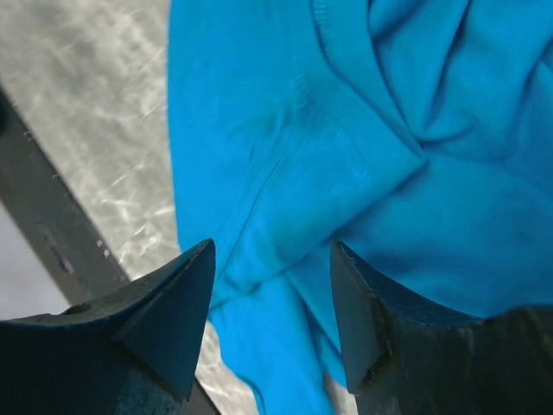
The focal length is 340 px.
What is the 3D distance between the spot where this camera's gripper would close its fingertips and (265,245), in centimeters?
3.4

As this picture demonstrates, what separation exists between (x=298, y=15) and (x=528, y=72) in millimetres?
90

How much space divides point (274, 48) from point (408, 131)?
7.1cm

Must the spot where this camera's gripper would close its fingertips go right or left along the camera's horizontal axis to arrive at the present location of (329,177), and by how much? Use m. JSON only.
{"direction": "right", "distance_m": 0.027}

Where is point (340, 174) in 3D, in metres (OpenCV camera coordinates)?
(0.026, -0.014, 0.155)

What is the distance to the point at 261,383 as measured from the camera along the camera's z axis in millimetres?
242

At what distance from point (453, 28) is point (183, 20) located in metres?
0.132

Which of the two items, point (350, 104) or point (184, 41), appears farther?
point (184, 41)

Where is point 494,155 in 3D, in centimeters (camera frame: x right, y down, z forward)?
(7.9, -1.9, 12.6)

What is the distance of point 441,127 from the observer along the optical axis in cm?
13.3

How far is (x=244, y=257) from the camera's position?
0.633 feet

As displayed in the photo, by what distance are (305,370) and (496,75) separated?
19.0 centimetres

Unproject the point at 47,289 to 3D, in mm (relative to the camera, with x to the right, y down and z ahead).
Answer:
(-272, 96, 388)

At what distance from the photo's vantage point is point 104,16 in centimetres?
21.7

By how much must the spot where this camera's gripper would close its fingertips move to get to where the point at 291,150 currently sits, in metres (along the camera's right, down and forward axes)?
(0.009, -0.045, 0.015)

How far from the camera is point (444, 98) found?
131 mm

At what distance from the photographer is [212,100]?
0.180 metres

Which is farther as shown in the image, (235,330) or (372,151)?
(235,330)

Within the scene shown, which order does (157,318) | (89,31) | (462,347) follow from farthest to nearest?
1. (89,31)
2. (157,318)
3. (462,347)

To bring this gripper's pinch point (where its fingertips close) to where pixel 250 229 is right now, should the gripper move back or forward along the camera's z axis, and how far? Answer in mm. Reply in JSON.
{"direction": "forward", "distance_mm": 36}

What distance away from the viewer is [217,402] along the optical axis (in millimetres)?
297

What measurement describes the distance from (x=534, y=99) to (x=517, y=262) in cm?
6.2

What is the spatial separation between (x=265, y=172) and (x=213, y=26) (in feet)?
0.250

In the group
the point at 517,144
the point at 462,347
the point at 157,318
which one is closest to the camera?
the point at 462,347

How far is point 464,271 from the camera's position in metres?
0.151

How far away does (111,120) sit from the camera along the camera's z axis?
246mm

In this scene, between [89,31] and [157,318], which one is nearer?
[157,318]
